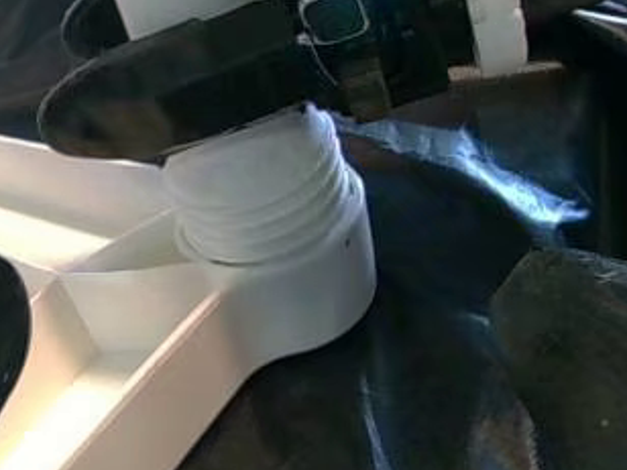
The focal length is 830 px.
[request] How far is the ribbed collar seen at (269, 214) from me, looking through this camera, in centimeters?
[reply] Approx. 20.7 cm
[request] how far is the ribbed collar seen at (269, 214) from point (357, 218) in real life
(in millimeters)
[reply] Approx. 26 mm
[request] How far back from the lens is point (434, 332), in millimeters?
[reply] Approx. 220 mm
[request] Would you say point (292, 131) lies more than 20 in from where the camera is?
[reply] No
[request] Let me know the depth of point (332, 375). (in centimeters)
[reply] Approx. 21.6 cm
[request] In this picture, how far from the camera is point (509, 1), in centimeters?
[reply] Approx. 17.0 cm
